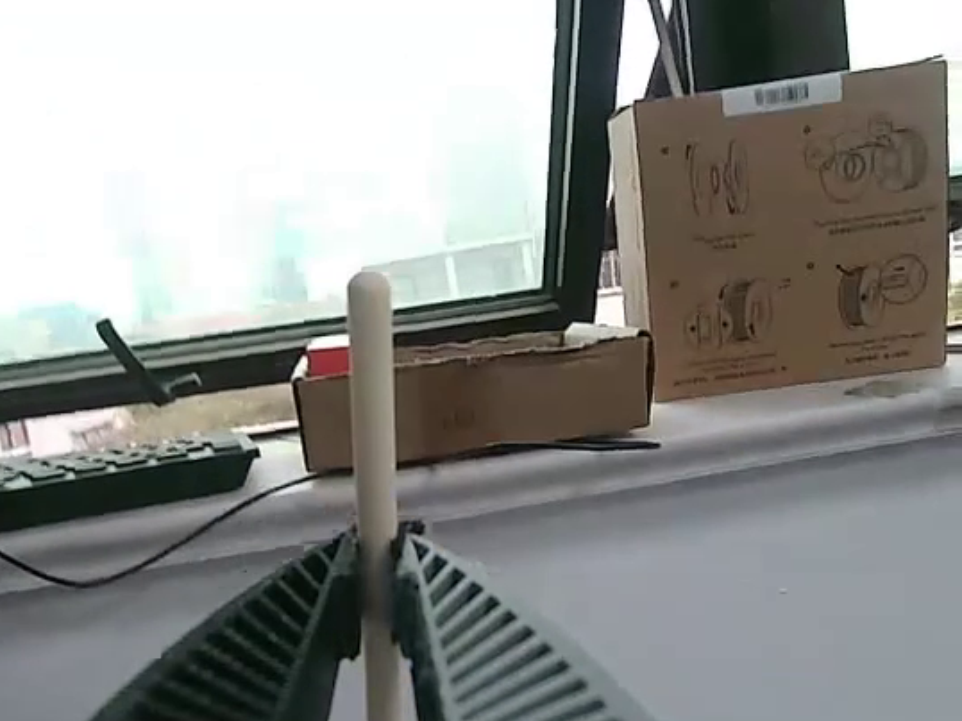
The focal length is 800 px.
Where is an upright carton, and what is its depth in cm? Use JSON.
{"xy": [793, 222], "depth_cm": 48.3}
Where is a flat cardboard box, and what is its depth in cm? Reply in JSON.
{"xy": [497, 399], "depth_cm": 41.1}
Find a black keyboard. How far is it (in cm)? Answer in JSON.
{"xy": [33, 480], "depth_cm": 39.6}
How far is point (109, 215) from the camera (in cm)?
73.0
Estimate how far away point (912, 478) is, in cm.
49.0
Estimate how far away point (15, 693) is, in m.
0.423
